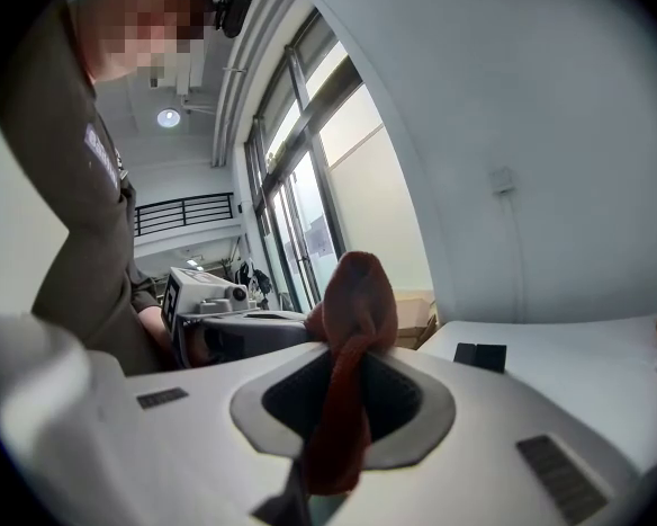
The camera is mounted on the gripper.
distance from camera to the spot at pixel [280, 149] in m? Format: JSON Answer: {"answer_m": 2.00}
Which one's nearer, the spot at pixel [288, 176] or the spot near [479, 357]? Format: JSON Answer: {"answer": "spot near [479, 357]"}
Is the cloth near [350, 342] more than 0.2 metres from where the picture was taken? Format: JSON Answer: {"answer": false}
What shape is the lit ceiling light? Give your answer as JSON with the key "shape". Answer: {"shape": "round"}
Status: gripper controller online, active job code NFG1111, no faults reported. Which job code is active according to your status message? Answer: The active job code is NFG1111.
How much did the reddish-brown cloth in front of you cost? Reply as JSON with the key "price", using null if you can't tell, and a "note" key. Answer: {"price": null, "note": "I can't tell the price from the photo"}
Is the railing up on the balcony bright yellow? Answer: No, it's black.
